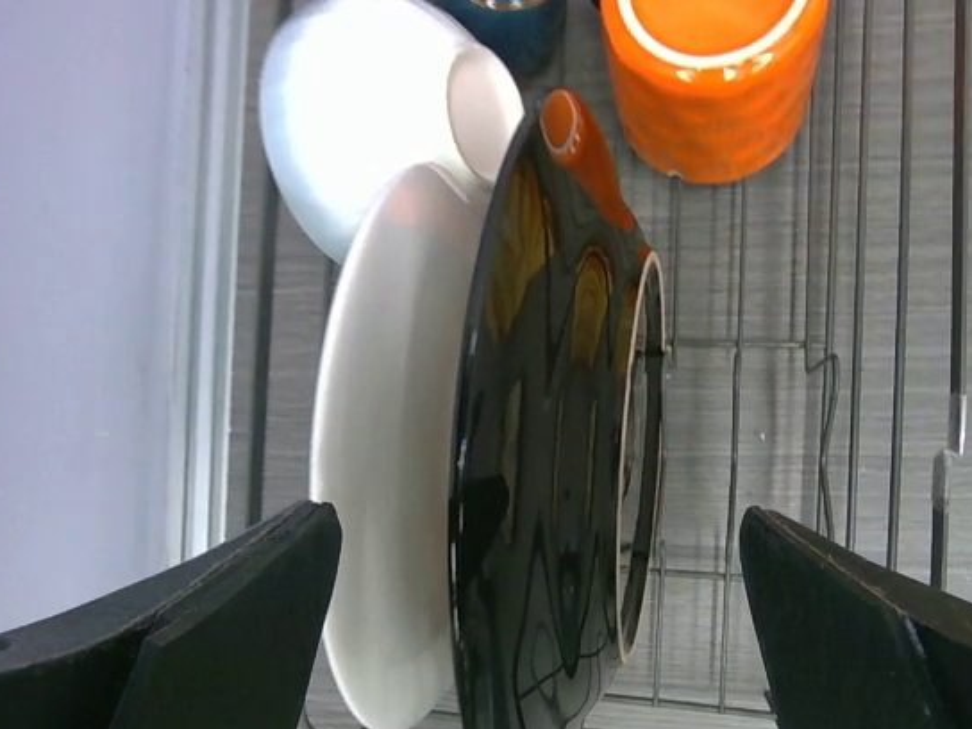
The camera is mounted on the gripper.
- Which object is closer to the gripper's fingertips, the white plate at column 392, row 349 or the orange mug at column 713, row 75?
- The white plate.
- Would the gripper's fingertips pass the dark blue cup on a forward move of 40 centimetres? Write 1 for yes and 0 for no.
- 1
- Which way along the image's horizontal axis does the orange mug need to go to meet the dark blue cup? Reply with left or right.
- Left.
